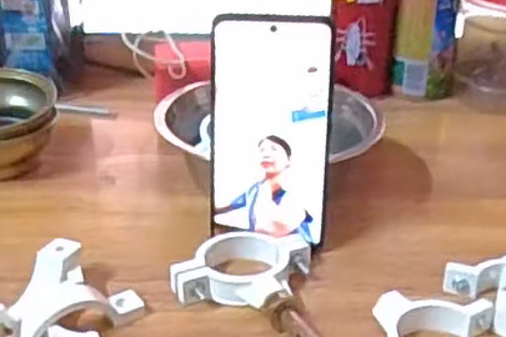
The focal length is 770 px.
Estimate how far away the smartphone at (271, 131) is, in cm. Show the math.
Opposite edges: (277, 14), (271, 237)
Actual size parallel to the image plane: about 14.1 cm
Size in pixels = sqrt((277 - 271)^2 + (237 - 14)^2) = 223 px
Distance from the camera = focal length * actual size / size in pixels = 770 * 14.1 / 223 = 48.7 cm
